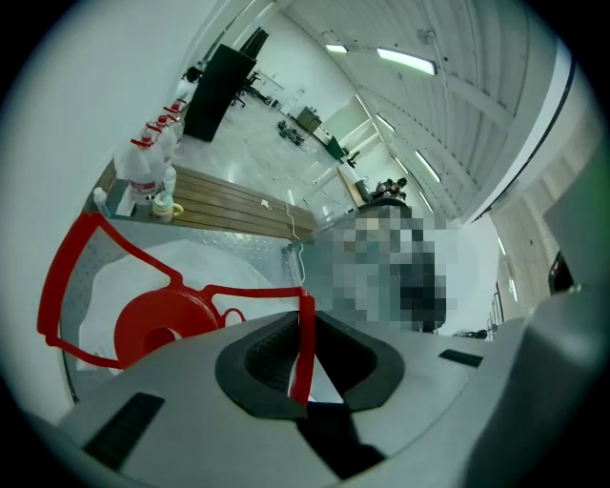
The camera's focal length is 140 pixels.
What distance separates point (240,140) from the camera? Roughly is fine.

182 cm

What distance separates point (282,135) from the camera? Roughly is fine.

304 cm

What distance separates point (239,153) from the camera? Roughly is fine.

168 cm

